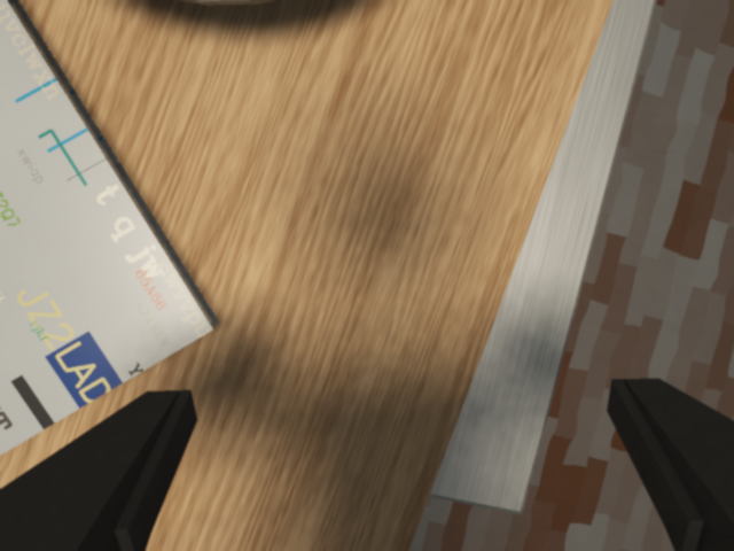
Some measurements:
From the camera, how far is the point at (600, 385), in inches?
Its depth is about 37.5 inches.
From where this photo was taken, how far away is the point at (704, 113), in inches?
37.1 inches, roughly.
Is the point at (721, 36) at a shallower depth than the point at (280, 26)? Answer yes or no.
no
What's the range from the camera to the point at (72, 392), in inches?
The camera is 7.8 inches from the point at (72, 392).
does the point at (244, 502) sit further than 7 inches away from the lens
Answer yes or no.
yes
